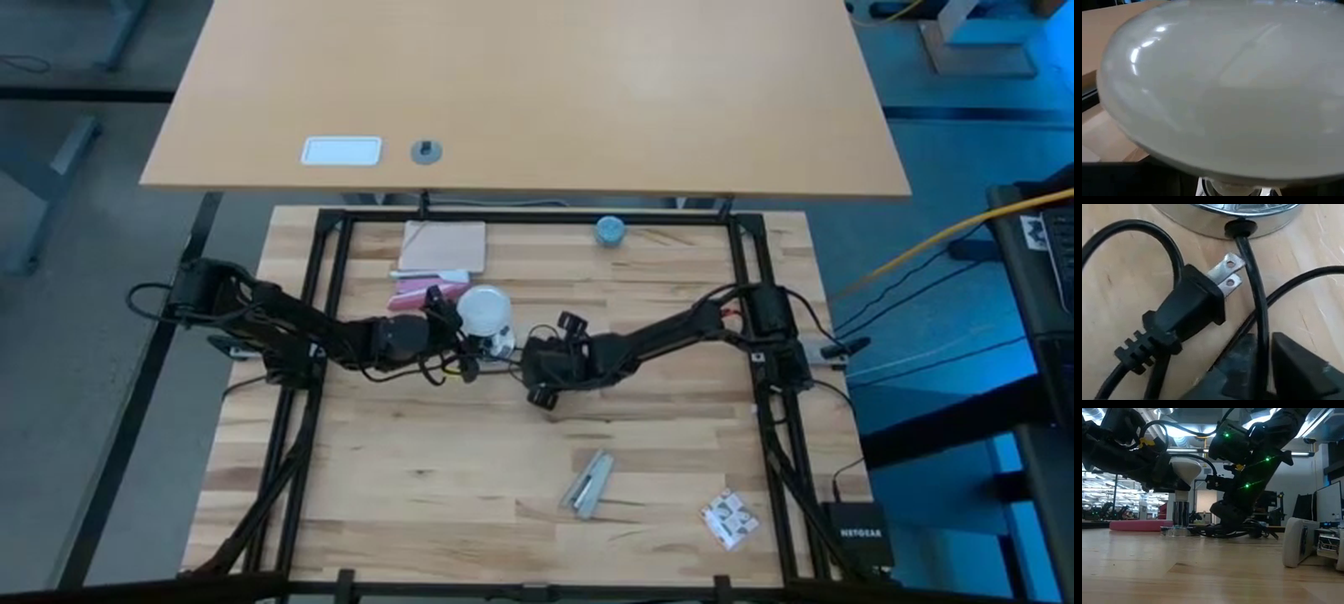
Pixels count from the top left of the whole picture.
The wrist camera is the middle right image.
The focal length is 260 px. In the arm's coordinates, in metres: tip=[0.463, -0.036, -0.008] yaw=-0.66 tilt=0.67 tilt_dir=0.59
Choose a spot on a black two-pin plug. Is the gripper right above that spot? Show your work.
Black two-pin plug: pixel (1187, 313)
Where the gripper would land: (1261, 349)
Gap right in the picture ≈ -0.033 m
Gap up in the picture ≈ 0.008 m
Picture right, in the arm's axes = (cos(yaw), sin(yaw)) = (cos(-0.66), sin(-0.66)) = (0.790, -0.613)
Picture up, in the arm's axes = (-sin(yaw), cos(yaw)) = (0.613, 0.790)
Move = gap right * picture right + gap up * picture up = -0.033 * (0.790, -0.613) + 0.008 * (0.613, 0.790) = (-0.021, 0.027) m
Target = tip + move = (0.463, -0.036) + (-0.021, 0.027) = (0.442, -0.009) m
Distance to move = sqrt((-0.021)^2 + 0.027^2) = 0.034 m
Lined up (within 0.02 m)? 0.034 >= 0.02, so no
